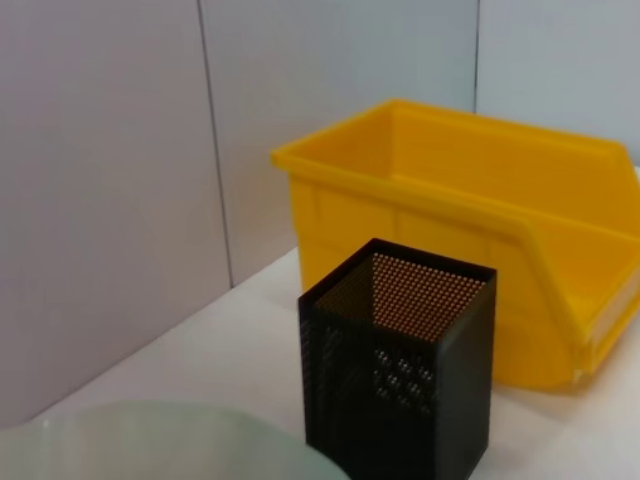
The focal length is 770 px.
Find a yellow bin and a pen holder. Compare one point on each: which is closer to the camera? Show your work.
Yellow bin: at (504, 241), depth ≈ 40.8 cm
Pen holder: at (397, 381), depth ≈ 33.4 cm
Depths: 33.4 < 40.8
Closer: pen holder
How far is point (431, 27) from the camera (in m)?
0.726
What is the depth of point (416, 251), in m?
0.387
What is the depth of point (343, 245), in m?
0.485
